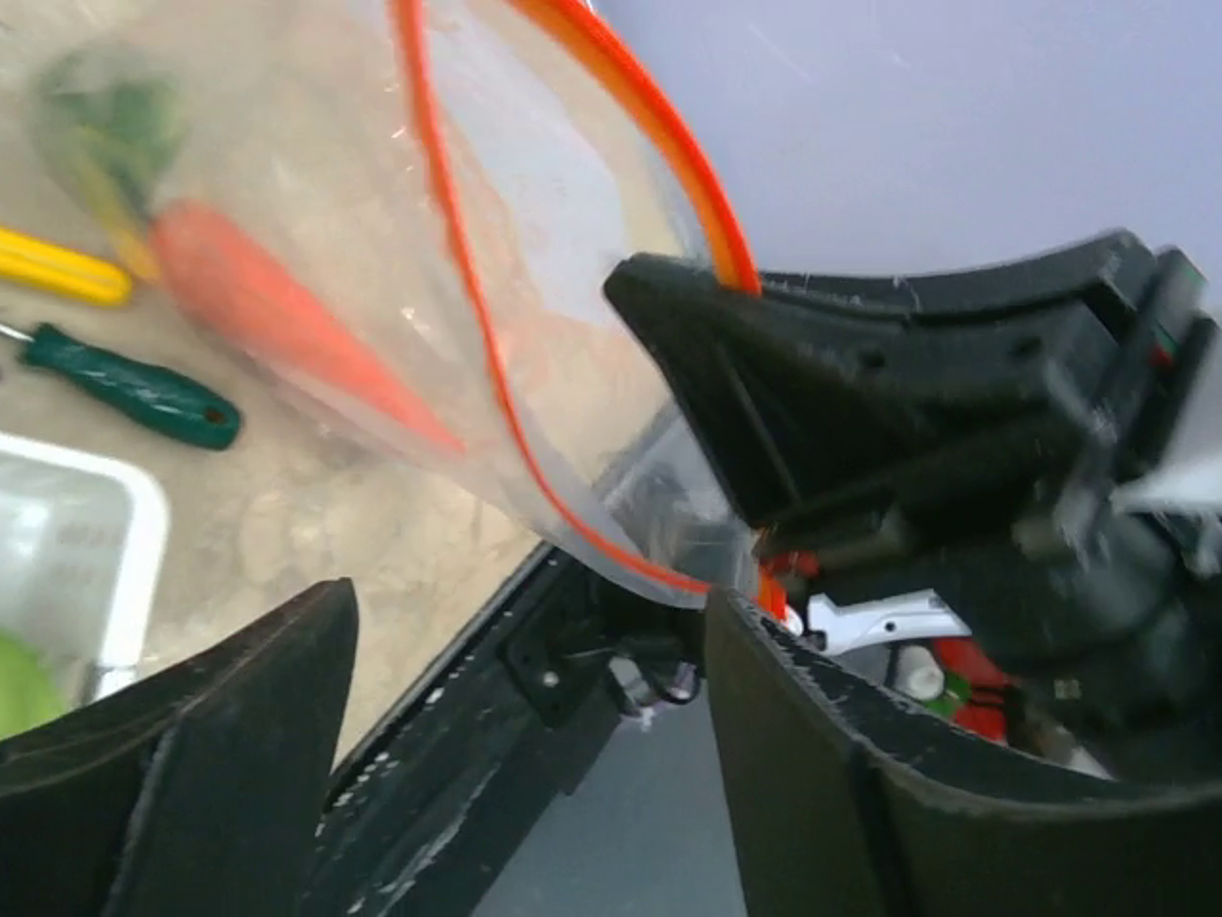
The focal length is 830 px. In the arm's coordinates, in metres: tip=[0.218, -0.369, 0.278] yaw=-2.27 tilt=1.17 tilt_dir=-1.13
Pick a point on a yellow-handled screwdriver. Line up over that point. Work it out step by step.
Yellow-handled screwdriver: pixel (21, 258)
Spot straight below the gripper: (163, 590)
Error right in the image ≈ -0.041 m
Error up in the image ≈ 0.125 m
Image right, in the arm's axes = (cos(yaw), sin(yaw)) = (cos(-2.27), sin(-2.27)) = (-0.644, -0.765)
Image up, in the arm's axes = (-sin(yaw), cos(yaw)) = (0.765, -0.644)
Move = error right × image right + error up × image up = -0.041 × (-0.644, -0.765) + 0.125 × (0.765, -0.644) = (0.122, -0.049) m
New position = tip + move = (0.218, -0.369) + (0.122, -0.049) = (0.340, -0.418) m
Distance to move = √(0.122² + (-0.049)²) = 0.131 m
Lined up to begin with (within 0.02 m)? 0.131 ≥ 0.02, so no
